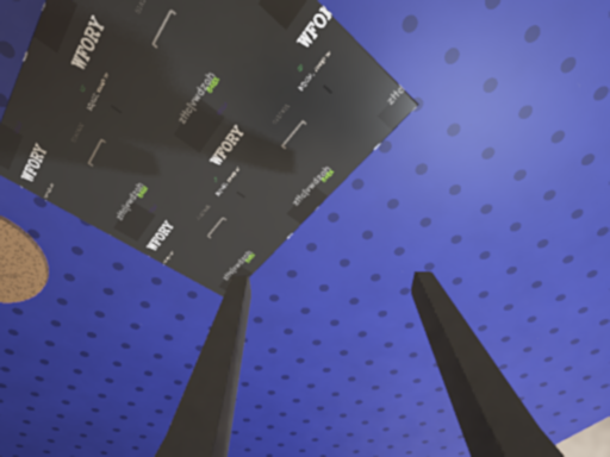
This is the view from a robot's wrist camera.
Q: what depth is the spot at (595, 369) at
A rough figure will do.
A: It's 40 cm away.
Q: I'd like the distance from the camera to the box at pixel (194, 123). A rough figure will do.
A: Estimated at 16 cm.
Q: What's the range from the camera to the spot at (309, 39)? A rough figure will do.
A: It's about 14 cm away.
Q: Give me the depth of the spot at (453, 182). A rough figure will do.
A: Depth: 27 cm.
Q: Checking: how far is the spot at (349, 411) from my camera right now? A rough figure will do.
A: I'd estimate 43 cm.
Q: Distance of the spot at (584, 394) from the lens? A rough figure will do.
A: 42 cm or so.
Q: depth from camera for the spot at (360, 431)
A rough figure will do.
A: About 46 cm from the camera.
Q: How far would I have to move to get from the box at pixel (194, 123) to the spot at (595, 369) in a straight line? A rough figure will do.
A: Approximately 50 cm.
